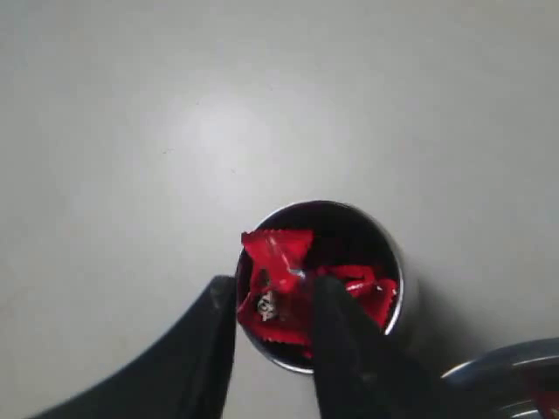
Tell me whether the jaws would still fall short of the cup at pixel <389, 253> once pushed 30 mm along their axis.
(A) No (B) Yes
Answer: B
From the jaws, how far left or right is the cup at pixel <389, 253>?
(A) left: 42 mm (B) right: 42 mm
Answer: B
